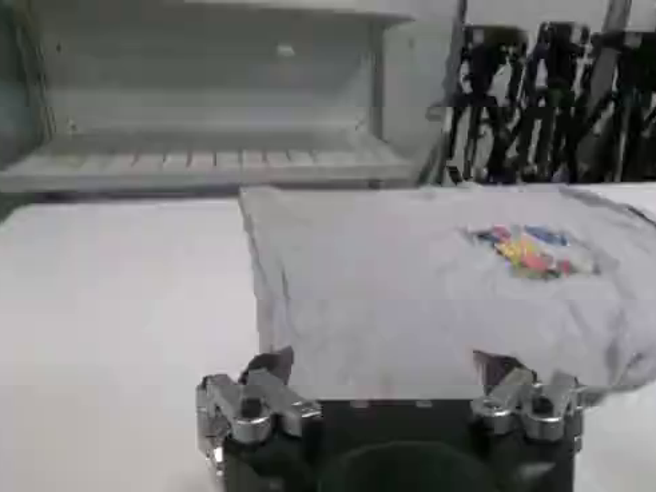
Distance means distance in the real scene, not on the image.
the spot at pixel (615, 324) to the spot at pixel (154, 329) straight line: 40.1 centimeters
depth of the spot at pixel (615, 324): 37.9 centimeters
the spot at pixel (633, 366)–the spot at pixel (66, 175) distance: 101.8 centimeters
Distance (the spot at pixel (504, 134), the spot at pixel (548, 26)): 32.5 centimeters
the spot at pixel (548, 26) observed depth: 115.4 centimeters
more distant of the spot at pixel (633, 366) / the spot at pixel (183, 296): The spot at pixel (183, 296)
